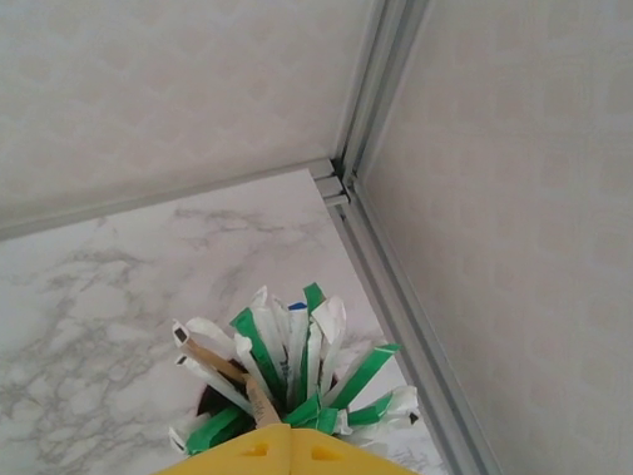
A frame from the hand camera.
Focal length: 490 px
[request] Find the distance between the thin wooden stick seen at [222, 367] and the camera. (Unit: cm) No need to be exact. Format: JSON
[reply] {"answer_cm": 28}
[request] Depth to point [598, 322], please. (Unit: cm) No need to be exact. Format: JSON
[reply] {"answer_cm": 35}
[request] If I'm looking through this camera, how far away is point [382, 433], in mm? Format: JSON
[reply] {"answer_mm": 277}
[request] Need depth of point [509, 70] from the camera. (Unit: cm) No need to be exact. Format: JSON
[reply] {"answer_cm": 38}
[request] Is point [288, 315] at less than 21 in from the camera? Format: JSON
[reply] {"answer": true}
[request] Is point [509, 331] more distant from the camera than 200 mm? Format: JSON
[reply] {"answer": true}
